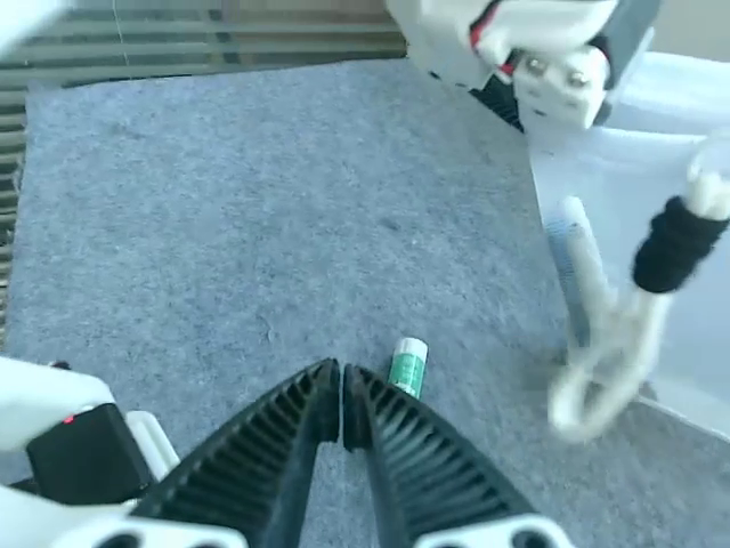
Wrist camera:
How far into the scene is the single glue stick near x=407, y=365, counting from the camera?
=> Roughly 11.4 inches
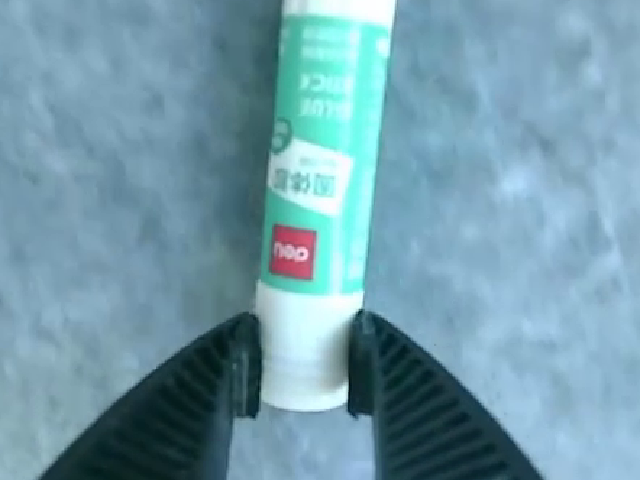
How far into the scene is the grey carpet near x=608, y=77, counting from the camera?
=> Roughly 4.8 inches
